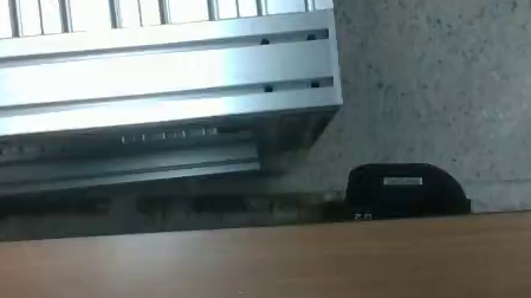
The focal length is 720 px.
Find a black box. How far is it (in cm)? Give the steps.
Position in the image: (402, 189)
Edges: (345, 191), (464, 191)
Size in the image = 464 - 345 = 119 px
True size ≈ 13.8 cm
Distance = focal length × true size / size in the image = 720 × 13.8 / 119 = 83.5 cm
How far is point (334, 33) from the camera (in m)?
0.442
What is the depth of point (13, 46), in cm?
43.6
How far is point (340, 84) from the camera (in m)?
0.448
